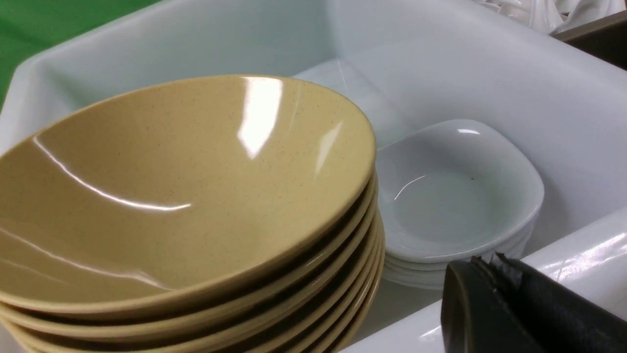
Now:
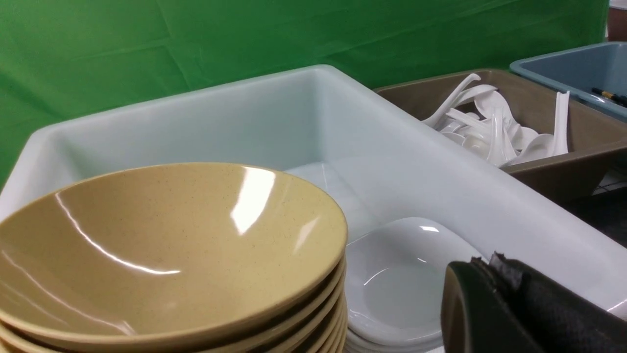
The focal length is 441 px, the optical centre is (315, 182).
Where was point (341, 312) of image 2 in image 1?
[377, 233]
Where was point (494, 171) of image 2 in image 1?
[548, 42]
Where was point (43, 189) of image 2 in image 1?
[38, 128]
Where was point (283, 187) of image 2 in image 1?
[294, 96]
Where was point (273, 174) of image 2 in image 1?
[280, 82]
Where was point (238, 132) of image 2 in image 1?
[239, 36]
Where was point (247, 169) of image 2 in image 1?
[249, 80]
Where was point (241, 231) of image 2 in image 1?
[253, 152]
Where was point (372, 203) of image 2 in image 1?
[398, 99]
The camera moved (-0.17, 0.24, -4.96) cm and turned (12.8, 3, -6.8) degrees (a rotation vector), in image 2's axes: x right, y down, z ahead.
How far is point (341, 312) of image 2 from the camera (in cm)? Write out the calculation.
Same point in image 1: (377, 233)
Lens distortion: small
With the camera's turn undone = (377, 233) rotated by (-12.8, -3, 6.8) degrees = (343, 343)
Shift in y = 343 - 312 = 31 px
Pixels from centre = 343 - 182 = 161 px
Depth = (focal length * move down - pixels from centre * move ahead) / shift = (441 * 0.24 - 161 * (-4.96)) / 31 = (105.84 - (-798.56)) / 31 = 904.4 / 31 = 29.2 cm
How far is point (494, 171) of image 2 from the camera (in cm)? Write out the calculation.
Same point in image 1: (548, 42)
Lens distortion: small
With the camera's turn undone = (548, 42) rotated by (-12.8, -3, 6.8) degrees = (520, 172)
Shift in x = 520 - 494 = 26 px
Pixels from centre = 520 - 315 = 205 px
Depth = (focal length * move right - pixels from centre * move ahead) / shift = (441 * (-0.17) - 205 * (-4.96)) / 26 = (-74.97 - (-1016.8)) / 26 = 941.83 / 26 = 36.2 cm
